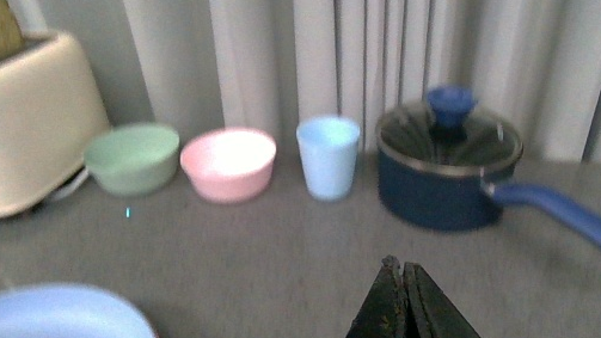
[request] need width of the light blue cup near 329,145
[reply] That'd be about 6.4 centimeters.
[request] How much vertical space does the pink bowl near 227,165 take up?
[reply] Its top is 4.0 centimeters up.
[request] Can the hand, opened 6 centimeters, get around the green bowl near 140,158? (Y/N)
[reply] N
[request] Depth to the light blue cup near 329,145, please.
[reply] Depth: 63.3 centimeters.
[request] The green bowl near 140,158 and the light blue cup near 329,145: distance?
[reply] 26.6 centimeters or so.
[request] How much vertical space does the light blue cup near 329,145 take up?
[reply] Its top is 7.8 centimeters up.
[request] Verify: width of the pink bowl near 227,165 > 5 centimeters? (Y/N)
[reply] Y
